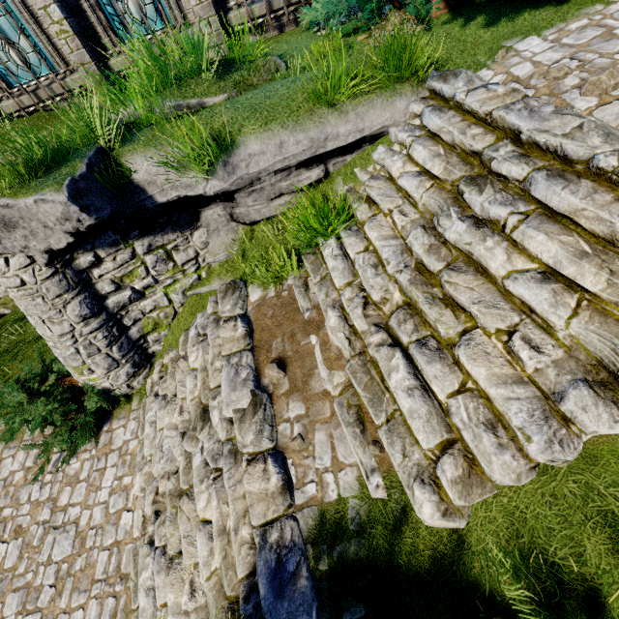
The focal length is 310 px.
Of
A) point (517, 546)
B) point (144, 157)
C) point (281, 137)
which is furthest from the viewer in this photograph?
point (144, 157)

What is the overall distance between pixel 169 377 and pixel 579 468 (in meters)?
5.93

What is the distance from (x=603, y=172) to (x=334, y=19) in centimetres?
606

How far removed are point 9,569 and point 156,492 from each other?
3272 mm

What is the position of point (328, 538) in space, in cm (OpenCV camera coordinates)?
(18, 222, 301)

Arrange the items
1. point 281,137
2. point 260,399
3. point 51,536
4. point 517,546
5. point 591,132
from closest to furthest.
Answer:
point 517,546 → point 591,132 → point 260,399 → point 281,137 → point 51,536

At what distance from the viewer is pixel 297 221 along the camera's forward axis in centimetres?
492

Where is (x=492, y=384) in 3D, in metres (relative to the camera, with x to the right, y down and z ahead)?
(1.54, 0.63, 2.60)

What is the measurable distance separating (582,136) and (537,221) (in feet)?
2.63

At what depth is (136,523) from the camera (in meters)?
5.01

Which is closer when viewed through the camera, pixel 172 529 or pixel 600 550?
pixel 600 550

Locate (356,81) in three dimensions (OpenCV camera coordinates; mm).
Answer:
(649, -3151, 4281)

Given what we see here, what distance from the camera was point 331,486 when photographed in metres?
3.25

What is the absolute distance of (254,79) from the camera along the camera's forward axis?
5582mm

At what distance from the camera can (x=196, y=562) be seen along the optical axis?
386 centimetres

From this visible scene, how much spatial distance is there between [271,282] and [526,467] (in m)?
3.85

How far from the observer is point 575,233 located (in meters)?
2.62

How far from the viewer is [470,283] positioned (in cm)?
304

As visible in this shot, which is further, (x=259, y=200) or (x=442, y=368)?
(x=259, y=200)

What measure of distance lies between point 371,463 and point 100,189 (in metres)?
5.28

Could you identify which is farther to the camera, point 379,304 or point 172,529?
point 172,529

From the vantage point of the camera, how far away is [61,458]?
647 centimetres

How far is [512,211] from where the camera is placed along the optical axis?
2.94 meters
